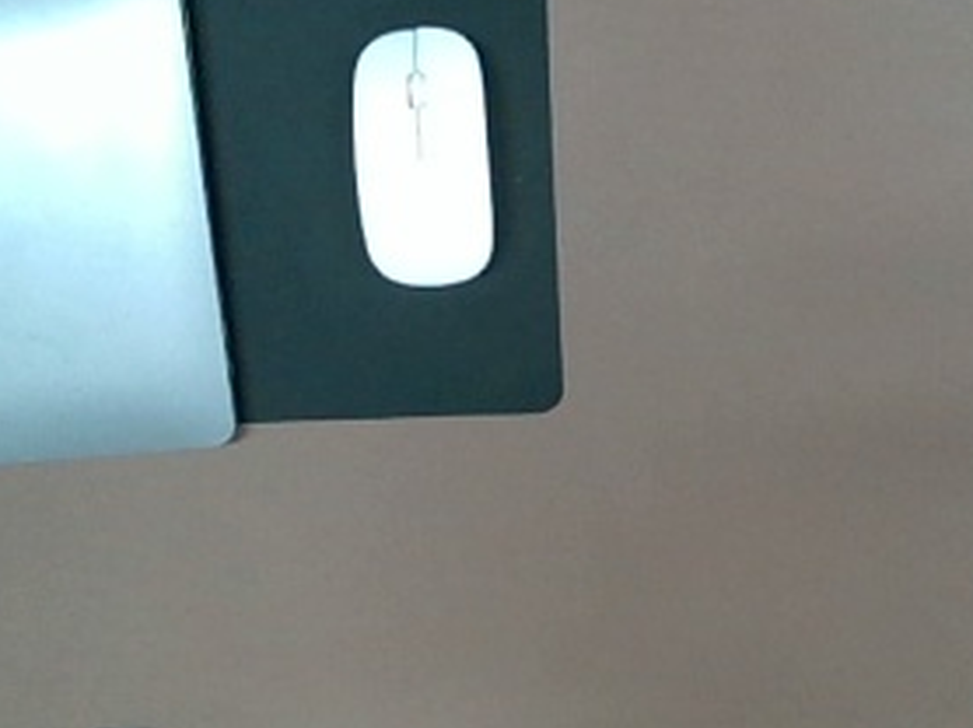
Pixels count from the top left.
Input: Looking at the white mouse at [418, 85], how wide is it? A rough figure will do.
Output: approx. 59 millimeters
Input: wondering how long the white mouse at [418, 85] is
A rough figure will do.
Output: approx. 113 millimeters
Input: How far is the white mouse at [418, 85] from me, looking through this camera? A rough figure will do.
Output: approx. 599 millimeters
